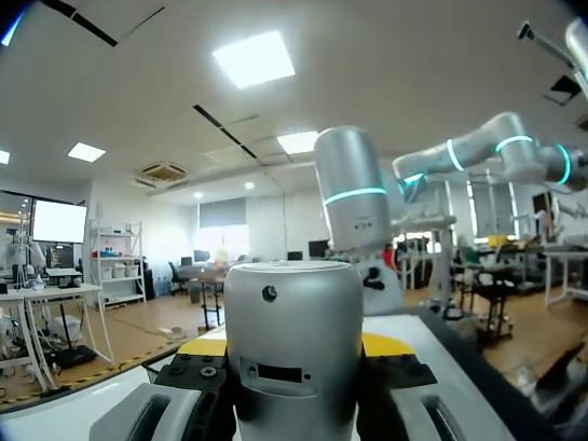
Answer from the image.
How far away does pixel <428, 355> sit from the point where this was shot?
From the lens, pixel <428, 355> is about 1.1 feet away.
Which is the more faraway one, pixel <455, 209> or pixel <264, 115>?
Comparing pixel <455, 209> with pixel <264, 115>, the object at greater depth is pixel <455, 209>.
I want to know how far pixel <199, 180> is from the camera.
The range from the camera to pixel <199, 180> is 14.6 feet.
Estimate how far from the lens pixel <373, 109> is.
Measured from the camera, pixel <373, 109> is 8.2 feet away.
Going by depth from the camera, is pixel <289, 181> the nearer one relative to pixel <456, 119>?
no
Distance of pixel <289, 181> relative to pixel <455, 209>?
The estimated distance from pixel <289, 181> to pixel <455, 209> is 12.2 feet.
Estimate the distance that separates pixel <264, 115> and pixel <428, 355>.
The real-world distance between pixel <264, 115> and pixel <428, 355> is approximately 9.3 feet.
